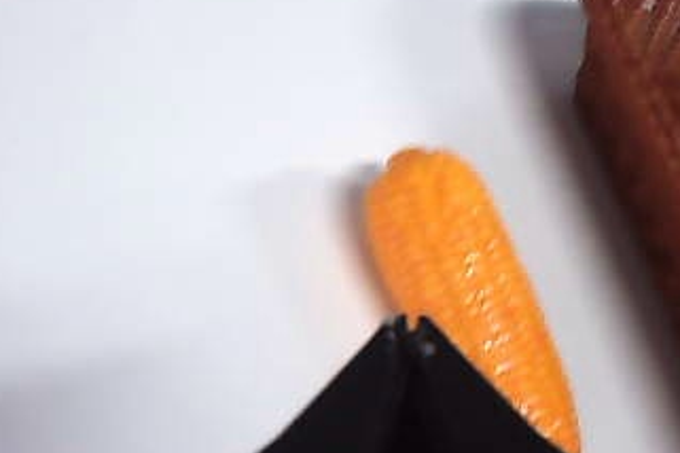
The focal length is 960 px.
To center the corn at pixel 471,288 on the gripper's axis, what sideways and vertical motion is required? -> 2.0 centimetres to the right, then 8.5 centimetres down
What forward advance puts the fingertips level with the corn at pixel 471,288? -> around 18.4 centimetres
